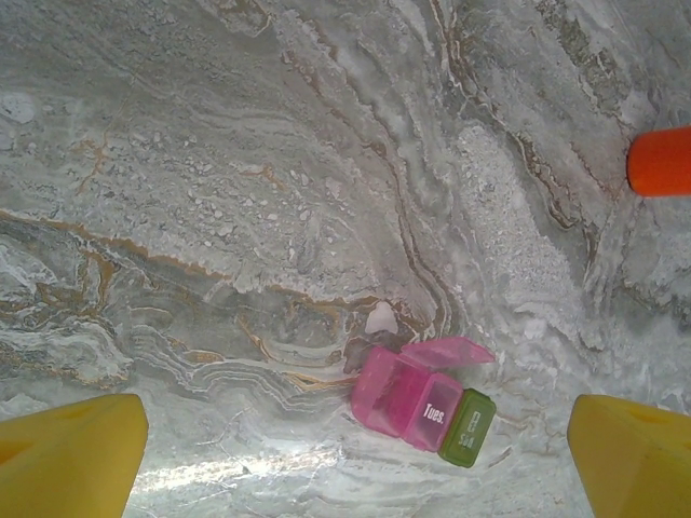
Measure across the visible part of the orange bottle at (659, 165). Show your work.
Physical size ≈ 5.1 cm
Edges: (659, 131), (659, 195)
Apparent size = 195 − 131 = 64 px
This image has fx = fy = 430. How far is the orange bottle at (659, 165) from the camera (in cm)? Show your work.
Distance = focal length × physical size / apparent size = 430 × 5.1 / 64 = 34.3 cm
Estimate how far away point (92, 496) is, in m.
0.074
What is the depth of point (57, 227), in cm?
15.4
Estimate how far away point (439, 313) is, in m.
0.252
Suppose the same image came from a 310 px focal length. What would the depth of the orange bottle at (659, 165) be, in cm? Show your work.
Distance = focal length × physical size / apparent size = 310 × 5.1 / 64 = 24.7 cm
